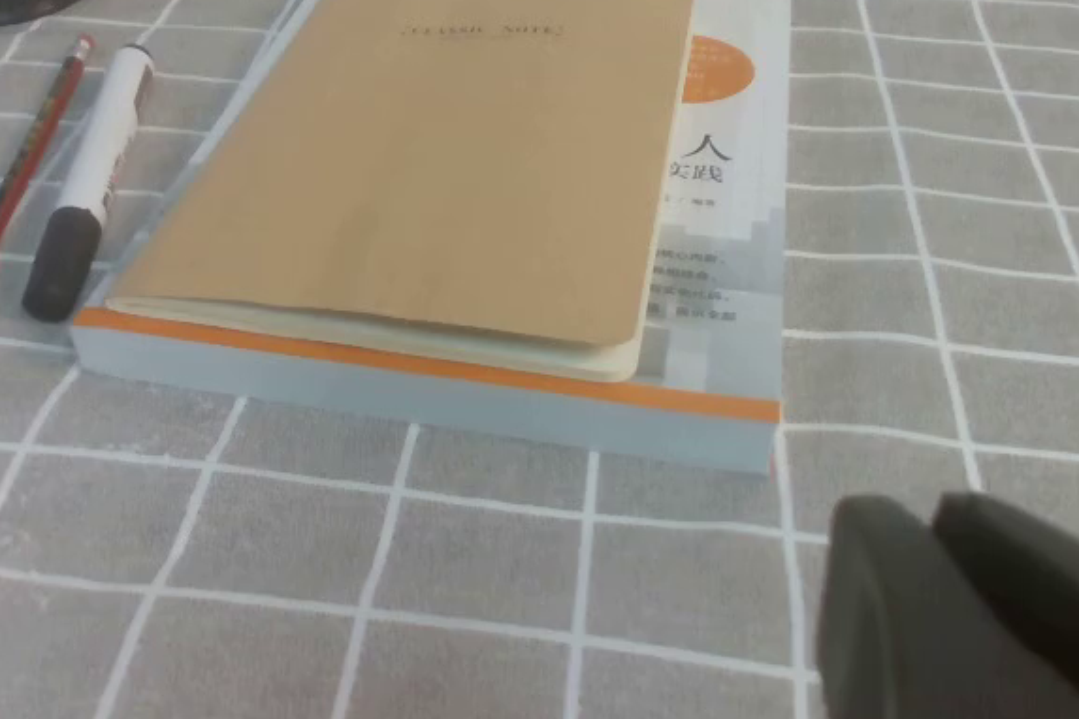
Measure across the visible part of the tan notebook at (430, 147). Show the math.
True span ~ 13.7 cm
Edges: (237, 119), (662, 181)
Apparent span = sqrt((662 - 237)**2 + (181 - 119)**2) = 429 px
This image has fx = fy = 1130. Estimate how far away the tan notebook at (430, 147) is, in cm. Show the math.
Depth = focal length * true span / apparent span = 1130 * 13.7 / 429 = 36.1 cm
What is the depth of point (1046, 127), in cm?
41.5
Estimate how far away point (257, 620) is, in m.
0.256
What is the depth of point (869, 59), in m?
0.451
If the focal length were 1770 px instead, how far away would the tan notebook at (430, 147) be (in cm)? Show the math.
Depth = focal length * true span / apparent span = 1770 * 13.7 / 429 = 56.5 cm
